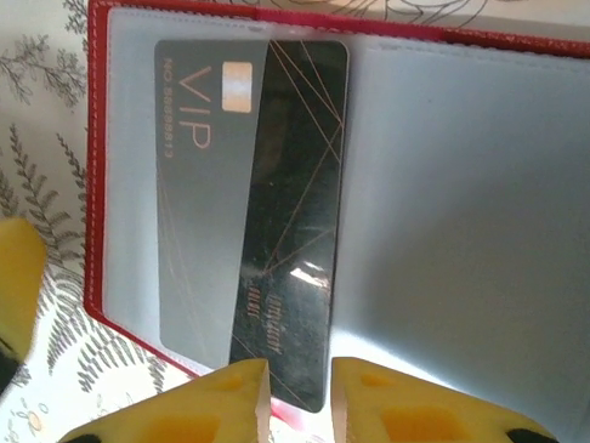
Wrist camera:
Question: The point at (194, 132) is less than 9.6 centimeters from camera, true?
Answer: nope

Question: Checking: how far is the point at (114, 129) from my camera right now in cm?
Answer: ~14.1 centimeters

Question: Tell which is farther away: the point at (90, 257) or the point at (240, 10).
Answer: the point at (90, 257)

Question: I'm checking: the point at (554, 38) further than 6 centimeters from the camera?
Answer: yep

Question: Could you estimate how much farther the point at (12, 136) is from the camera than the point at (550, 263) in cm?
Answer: ~9.2 centimeters

